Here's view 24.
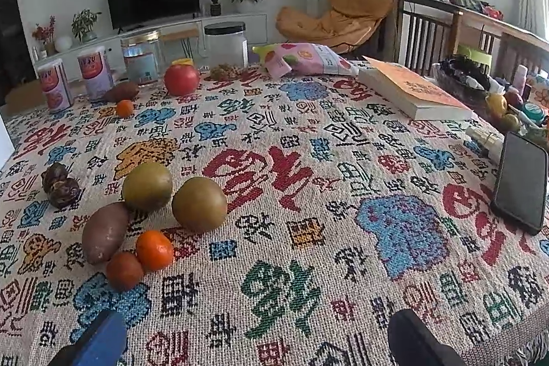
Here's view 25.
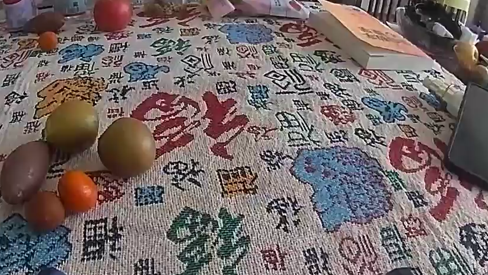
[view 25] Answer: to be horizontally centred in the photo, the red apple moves right.
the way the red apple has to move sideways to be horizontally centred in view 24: right.
